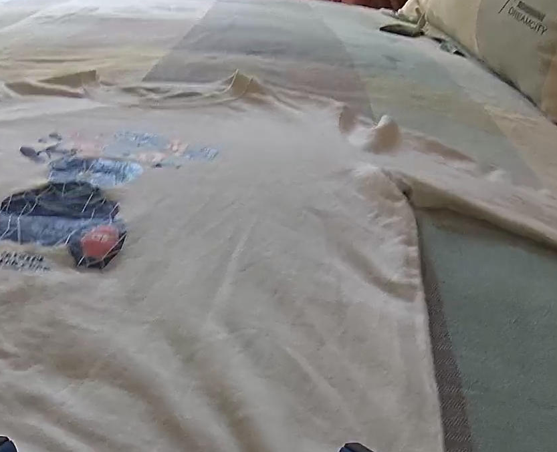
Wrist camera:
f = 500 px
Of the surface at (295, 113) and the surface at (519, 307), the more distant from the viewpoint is the surface at (295, 113).
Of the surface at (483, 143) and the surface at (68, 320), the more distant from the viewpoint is the surface at (483, 143).
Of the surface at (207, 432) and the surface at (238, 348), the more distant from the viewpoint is the surface at (238, 348).
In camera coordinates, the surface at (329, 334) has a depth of 22.8 cm.
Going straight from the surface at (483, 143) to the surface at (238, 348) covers 40.9 cm.
